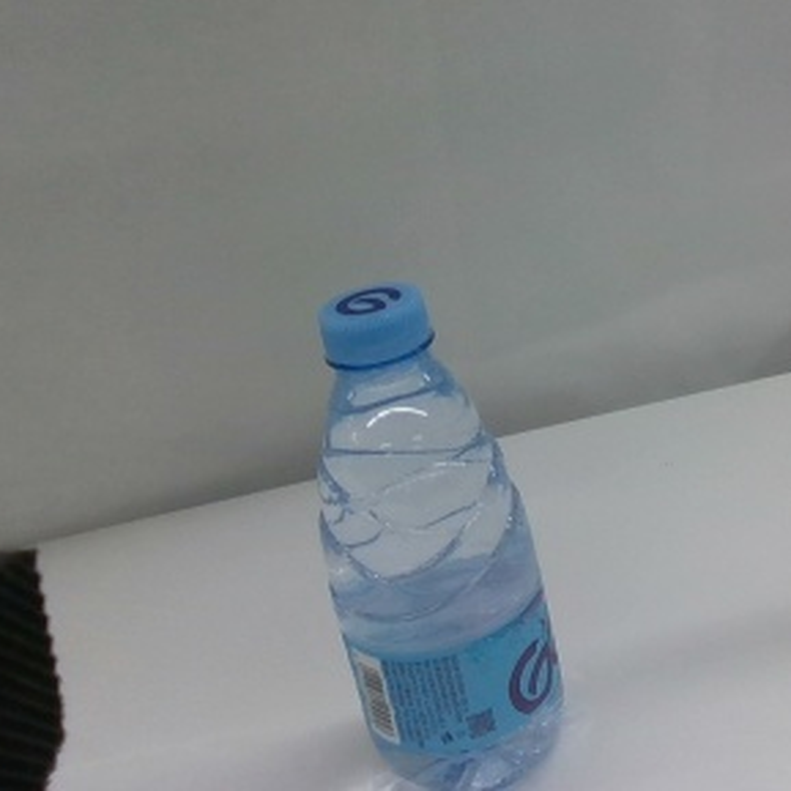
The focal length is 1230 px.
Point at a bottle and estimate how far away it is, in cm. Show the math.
Pixel: (425, 532)
Edges: (329, 560), (524, 517)
Size in pixels = √((524 − 329)² + (560 − 517)²) = 200 px
Real size ≈ 6.2 cm
Distance = focal length × real size / size in pixels = 1230 × 6.2 / 200 = 38.1 cm
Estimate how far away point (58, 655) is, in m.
0.525
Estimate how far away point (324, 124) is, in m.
0.587
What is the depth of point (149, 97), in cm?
56.6
